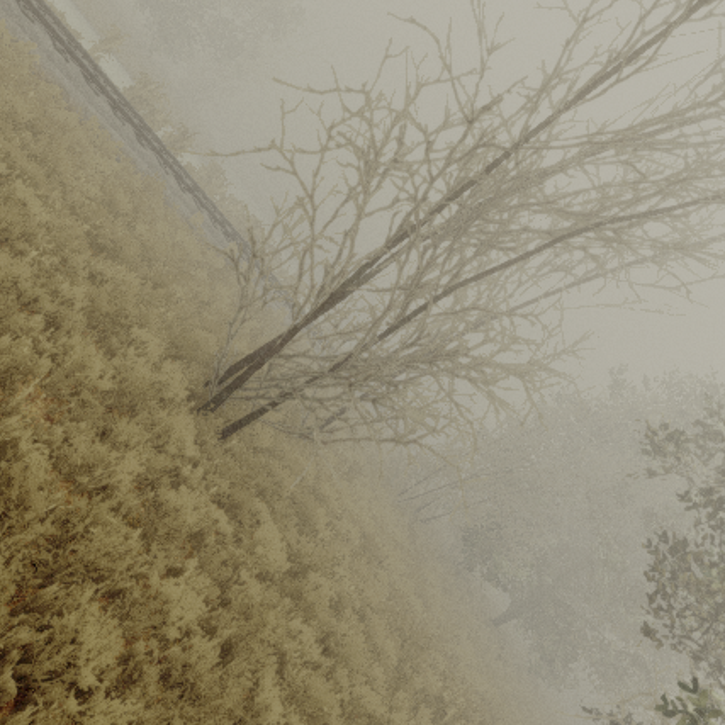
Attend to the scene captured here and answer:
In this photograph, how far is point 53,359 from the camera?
6.27 m

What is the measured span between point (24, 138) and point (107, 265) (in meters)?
2.47

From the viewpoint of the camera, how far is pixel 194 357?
10034mm

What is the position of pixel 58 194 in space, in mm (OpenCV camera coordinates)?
(-4744, -2652, 8611)

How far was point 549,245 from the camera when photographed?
8655mm

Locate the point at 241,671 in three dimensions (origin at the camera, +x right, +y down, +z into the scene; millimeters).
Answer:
(-1203, 3110, 5718)

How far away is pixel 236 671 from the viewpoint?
5708mm

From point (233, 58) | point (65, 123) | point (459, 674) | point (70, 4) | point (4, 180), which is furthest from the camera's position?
point (233, 58)

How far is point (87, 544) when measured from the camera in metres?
4.43

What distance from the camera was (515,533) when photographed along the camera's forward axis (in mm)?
23849

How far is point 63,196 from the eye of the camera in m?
8.72

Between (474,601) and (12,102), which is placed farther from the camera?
(474,601)

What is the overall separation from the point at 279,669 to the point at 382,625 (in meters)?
4.15

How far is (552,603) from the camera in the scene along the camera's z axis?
26.8 meters

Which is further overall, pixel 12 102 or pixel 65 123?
pixel 65 123

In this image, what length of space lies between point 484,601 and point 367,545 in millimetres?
18107

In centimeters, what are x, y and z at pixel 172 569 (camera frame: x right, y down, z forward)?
(-204, 223, 610)

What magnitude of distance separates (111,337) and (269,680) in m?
4.93

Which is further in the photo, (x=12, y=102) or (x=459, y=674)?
(x=459, y=674)

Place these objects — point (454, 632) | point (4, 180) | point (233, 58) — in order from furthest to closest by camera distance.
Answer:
point (233, 58)
point (454, 632)
point (4, 180)

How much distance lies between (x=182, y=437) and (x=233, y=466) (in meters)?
1.65

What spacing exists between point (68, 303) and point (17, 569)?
3.81 m

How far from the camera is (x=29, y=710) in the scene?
3.69 meters
